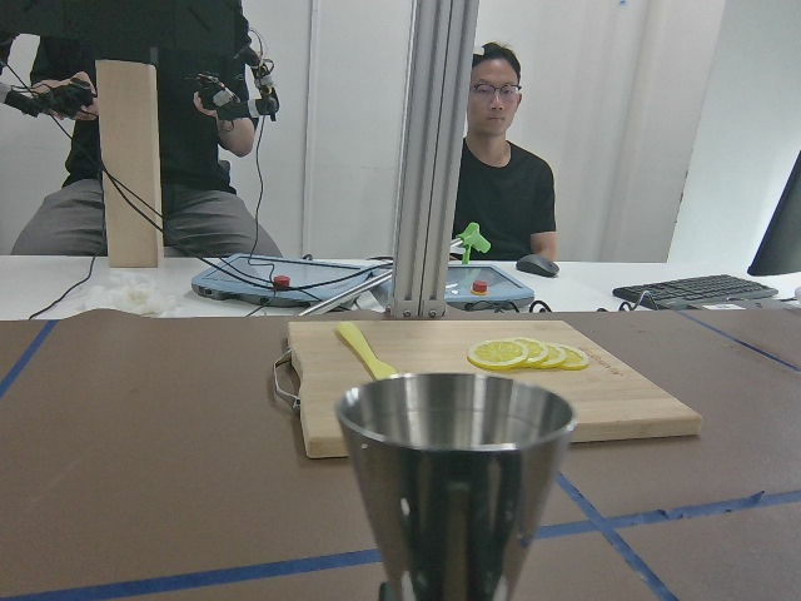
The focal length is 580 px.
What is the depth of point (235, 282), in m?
1.041
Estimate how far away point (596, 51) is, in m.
2.618
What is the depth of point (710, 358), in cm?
67.1
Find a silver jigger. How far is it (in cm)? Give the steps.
Pixel: (457, 453)
Edges: (359, 487), (550, 487)
Size in the image = 550 − 359 = 191 px
Real size ≈ 4.3 cm
Distance = focal length × real size / size in the image = 580 × 4.3 / 191 = 13.1 cm
